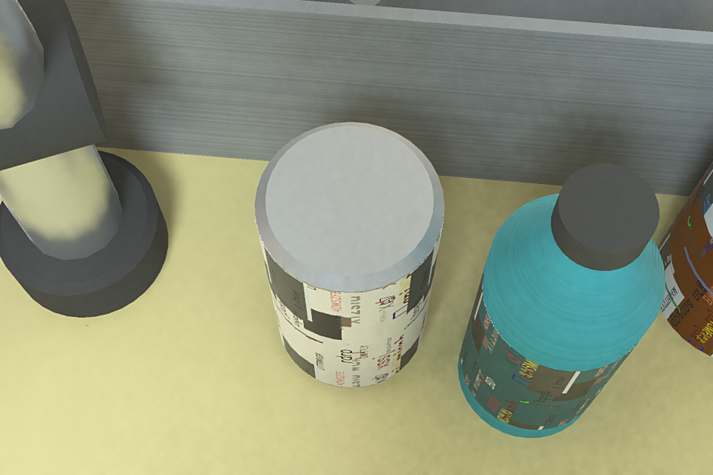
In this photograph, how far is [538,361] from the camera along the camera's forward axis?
1.139 feet

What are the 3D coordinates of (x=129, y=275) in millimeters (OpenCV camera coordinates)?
(-98, 17, 437)

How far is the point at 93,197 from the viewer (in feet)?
1.325

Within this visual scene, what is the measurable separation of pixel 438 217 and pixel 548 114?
0.360 feet

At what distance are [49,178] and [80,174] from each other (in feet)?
0.053

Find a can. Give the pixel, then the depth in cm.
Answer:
[350,249], 33.9 cm

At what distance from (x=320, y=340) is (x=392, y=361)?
0.152 ft

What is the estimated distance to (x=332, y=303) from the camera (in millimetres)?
349

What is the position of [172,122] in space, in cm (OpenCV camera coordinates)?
(-8.5, -5.3, 46.7)

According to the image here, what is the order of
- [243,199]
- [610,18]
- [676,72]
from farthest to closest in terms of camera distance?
[610,18], [243,199], [676,72]

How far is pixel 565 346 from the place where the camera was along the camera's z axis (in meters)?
0.331

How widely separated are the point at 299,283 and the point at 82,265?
0.436 ft

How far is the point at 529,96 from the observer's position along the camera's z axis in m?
0.420

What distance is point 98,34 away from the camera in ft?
1.342

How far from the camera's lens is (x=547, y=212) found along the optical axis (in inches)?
12.89

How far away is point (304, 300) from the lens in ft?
1.168

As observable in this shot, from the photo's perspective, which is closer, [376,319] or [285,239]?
[285,239]

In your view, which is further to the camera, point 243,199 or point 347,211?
point 243,199
